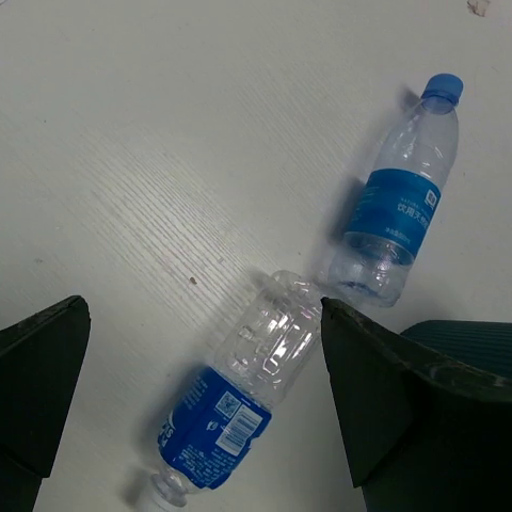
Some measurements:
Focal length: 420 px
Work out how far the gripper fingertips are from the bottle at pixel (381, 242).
23.9 centimetres.
